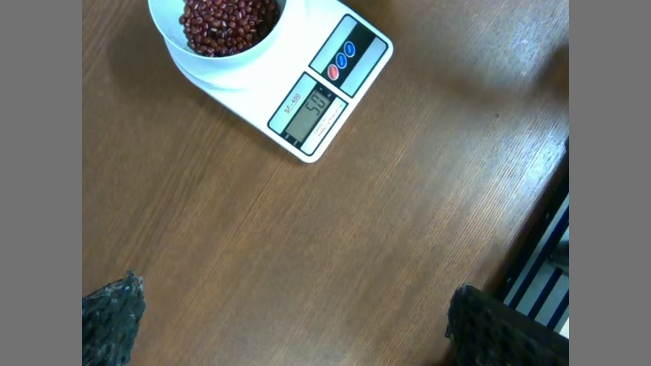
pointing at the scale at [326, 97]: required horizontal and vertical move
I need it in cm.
2.4 cm right and 0.4 cm up
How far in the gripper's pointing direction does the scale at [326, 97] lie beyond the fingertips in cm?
26.8 cm
